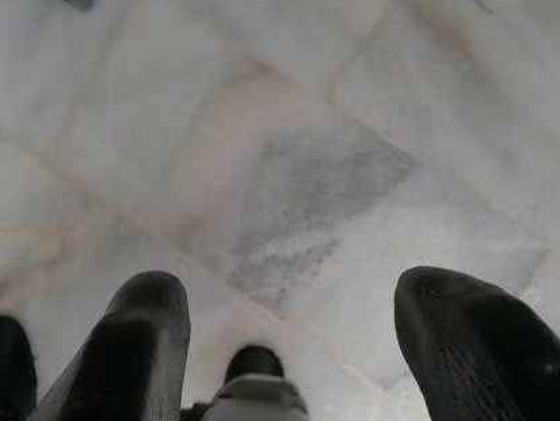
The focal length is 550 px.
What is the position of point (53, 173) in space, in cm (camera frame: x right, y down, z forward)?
(-28.6, -4.7, 67.5)

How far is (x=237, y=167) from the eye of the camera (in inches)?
26.65

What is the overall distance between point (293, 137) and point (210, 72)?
13.3cm

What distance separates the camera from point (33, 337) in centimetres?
64.2

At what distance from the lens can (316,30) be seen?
703mm

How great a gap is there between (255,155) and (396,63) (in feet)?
0.678

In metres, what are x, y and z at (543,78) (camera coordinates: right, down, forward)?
(0.316, -0.158, 0.699)

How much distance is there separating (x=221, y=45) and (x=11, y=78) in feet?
0.905

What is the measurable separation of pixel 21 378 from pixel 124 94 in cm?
36.8

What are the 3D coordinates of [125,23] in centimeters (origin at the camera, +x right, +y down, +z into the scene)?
(-19.9, -23.8, 70.4)

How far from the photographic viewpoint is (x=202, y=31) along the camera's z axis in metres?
0.702

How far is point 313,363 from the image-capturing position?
64.1 cm

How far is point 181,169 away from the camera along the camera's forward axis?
2.219 feet

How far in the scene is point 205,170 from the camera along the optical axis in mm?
676

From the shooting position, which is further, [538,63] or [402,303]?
[538,63]

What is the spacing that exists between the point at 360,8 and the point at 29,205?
482 mm

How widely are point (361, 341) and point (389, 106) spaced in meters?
0.286

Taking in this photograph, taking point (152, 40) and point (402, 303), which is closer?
point (402, 303)

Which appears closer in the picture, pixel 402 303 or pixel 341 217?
pixel 402 303

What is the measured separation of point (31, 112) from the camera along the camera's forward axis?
0.688 metres

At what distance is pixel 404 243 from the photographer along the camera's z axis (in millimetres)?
664
